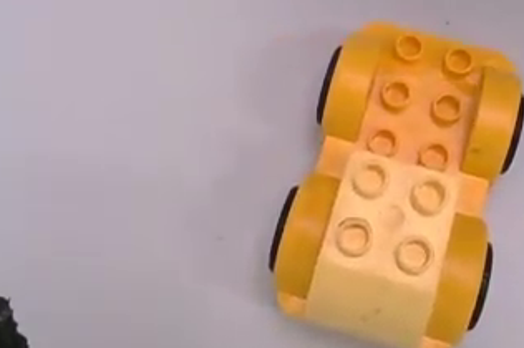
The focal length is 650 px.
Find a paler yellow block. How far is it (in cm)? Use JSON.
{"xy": [380, 256], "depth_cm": 16.9}
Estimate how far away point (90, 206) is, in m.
0.212
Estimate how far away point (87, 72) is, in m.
0.228
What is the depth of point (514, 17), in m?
0.231
